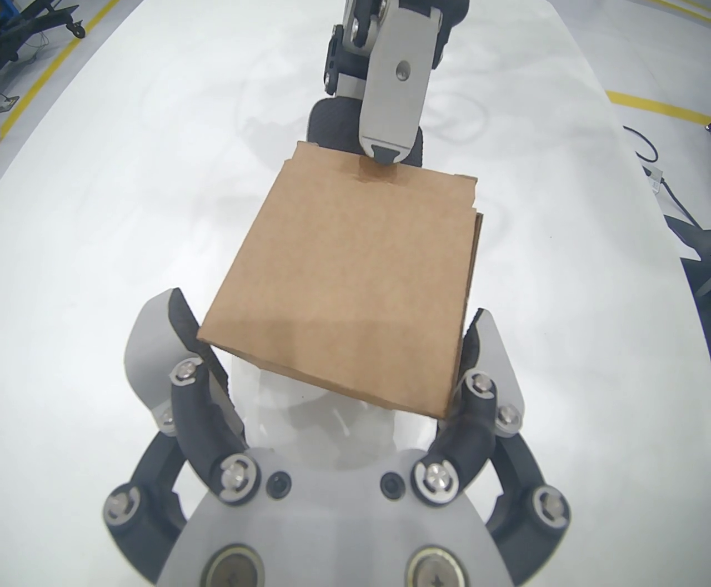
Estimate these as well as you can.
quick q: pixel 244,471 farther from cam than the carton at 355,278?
No
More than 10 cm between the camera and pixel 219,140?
Yes
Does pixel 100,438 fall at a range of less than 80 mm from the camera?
No
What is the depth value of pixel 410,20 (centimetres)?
Approx. 8.4 cm
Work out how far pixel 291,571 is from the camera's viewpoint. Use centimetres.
Approx. 4.4 cm
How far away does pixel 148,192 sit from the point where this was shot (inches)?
Approx. 8.0 in
